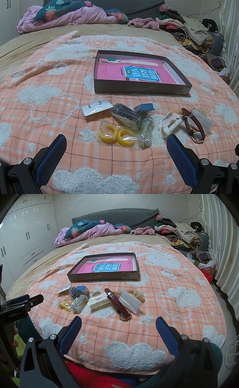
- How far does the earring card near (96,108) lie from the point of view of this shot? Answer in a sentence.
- That's 25.9 centimetres.
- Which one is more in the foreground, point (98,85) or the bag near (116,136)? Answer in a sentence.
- The bag near (116,136) is nearer the lens.
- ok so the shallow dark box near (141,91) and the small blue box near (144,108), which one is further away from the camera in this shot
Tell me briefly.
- The shallow dark box, by depth.
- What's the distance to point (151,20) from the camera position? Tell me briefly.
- Roughly 147.6 centimetres from the viewpoint.
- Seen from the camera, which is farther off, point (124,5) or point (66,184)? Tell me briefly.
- Looks like point (124,5).
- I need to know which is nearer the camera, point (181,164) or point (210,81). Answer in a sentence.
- It looks like point (181,164) is nearer.
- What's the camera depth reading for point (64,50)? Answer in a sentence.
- Its depth is about 52.7 centimetres.
